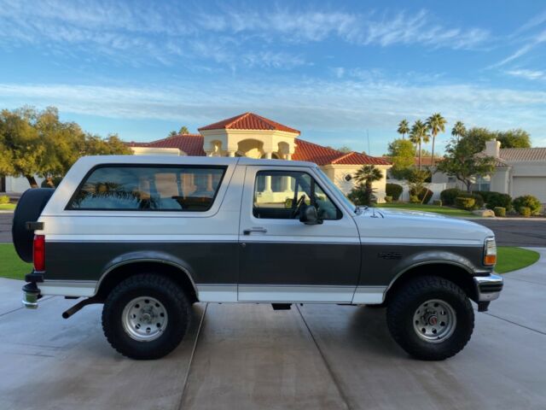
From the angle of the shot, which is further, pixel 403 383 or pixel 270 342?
pixel 270 342

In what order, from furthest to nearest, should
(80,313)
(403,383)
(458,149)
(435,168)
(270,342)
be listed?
(435,168) → (458,149) → (80,313) → (270,342) → (403,383)

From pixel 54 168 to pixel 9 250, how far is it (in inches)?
869

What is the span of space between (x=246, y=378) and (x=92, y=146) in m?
32.0

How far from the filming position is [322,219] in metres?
4.12

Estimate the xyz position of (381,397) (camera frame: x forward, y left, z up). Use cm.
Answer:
(344, -92, -163)

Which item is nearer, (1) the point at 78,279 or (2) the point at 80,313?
(1) the point at 78,279

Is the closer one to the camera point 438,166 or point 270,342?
point 270,342

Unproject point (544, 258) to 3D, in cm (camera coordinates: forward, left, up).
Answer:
(1037, -697, -137)

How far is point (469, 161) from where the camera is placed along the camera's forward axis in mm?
34625

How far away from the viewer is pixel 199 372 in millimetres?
3848

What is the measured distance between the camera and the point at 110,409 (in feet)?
10.5

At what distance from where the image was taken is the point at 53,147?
1153 inches

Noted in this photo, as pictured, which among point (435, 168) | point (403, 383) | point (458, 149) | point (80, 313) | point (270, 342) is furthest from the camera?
point (435, 168)

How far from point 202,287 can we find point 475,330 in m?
3.48

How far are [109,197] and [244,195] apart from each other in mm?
1379

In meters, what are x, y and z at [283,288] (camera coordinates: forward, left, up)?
(4.10, -0.11, -0.84)

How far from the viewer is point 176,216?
13.4 ft

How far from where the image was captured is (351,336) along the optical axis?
4863 millimetres

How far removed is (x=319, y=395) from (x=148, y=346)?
5.83ft

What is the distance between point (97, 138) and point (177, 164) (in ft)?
104

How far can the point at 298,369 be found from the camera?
3.95 meters

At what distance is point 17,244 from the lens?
4266mm
